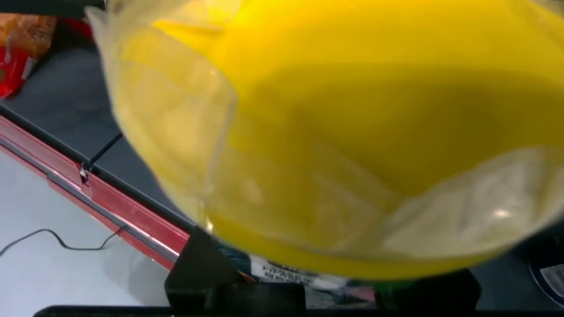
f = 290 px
excess range of point (50, 189) relative to point (116, 138) (inches)	37.1
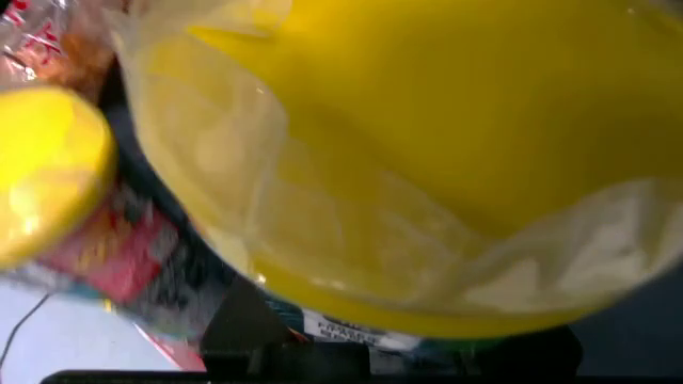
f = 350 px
excess range of point (123, 360) relative to point (86, 18) (inches)	31.6
